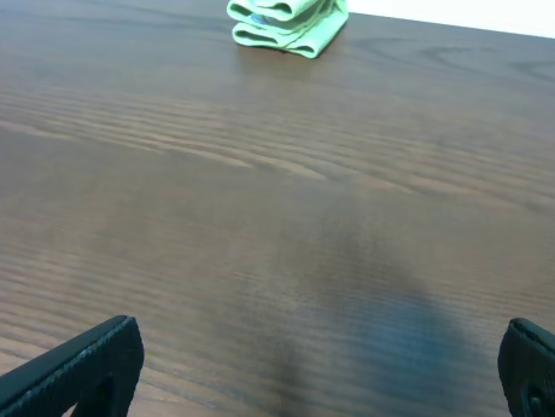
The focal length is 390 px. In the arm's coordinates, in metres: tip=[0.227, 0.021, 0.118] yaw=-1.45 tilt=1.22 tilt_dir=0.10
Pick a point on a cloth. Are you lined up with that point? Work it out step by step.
Cloth: pixel (287, 16)
Where the gripper would land if lowered vertically: below the image
Offset right in the image ≈ -0.031 m
Offset up in the image ≈ 0.407 m
Image right, in the arm's axes = (cos(yaw), sin(yaw)) = (cos(-1.45), sin(-1.45)) = (0.121, -0.993)
Image up, in the arm's axes = (-sin(yaw), cos(yaw)) = (0.993, 0.121)
Move = offset right * image right + offset up * image up = -0.031 * (0.121, -0.993) + 0.407 * (0.993, 0.121) = (0.400, 0.080) m
Target = tip + move = (0.227, 0.021) + (0.400, 0.080) = (0.627, 0.101) m
Length of the move = sqrt(0.400^2 + 0.080^2) = 0.408 m
Lined up (within 0.02 m)? 0.408 >= 0.02, so no
